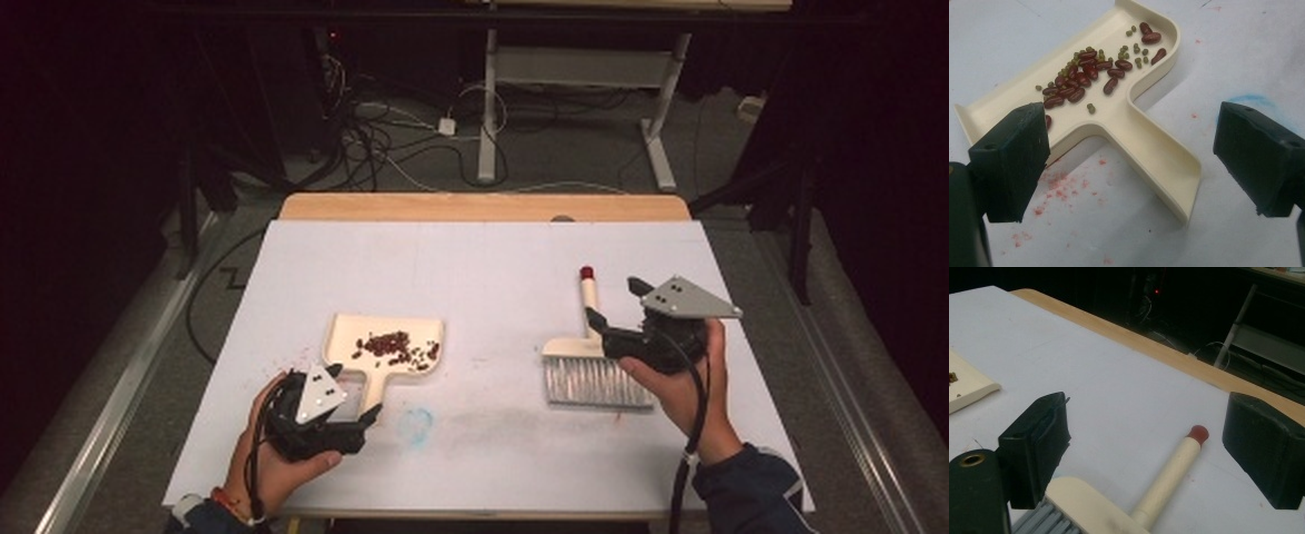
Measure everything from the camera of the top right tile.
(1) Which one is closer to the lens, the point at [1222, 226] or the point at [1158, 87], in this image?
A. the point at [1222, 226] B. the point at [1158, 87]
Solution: A.
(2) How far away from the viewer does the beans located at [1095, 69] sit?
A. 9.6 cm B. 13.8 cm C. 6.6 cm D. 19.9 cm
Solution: D.
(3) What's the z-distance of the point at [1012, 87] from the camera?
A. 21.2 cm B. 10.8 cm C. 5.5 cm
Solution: A.
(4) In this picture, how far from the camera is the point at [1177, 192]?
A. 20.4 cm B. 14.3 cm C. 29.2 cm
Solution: B.
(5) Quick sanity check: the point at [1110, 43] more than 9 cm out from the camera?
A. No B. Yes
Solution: B.
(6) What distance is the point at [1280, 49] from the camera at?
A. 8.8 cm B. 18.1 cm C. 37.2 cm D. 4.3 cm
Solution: B.
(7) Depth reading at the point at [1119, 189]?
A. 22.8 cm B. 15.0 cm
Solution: B.
